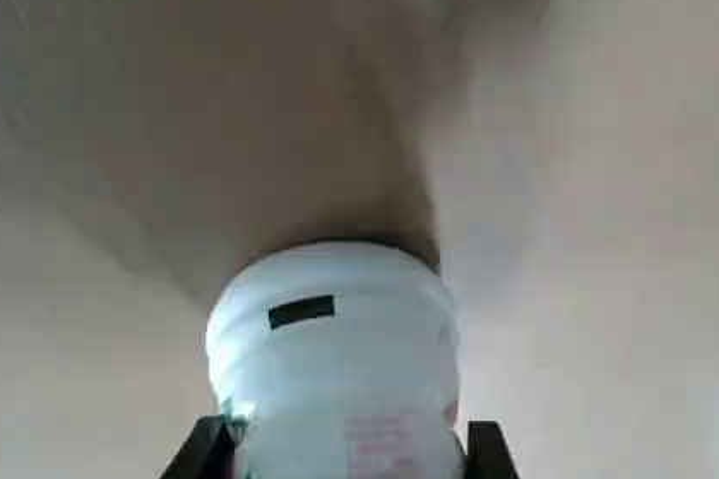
lateral and vertical fingertip move to the bottle at (343, 411) ... left by 0.0 centimetres, up by 1.8 centimetres
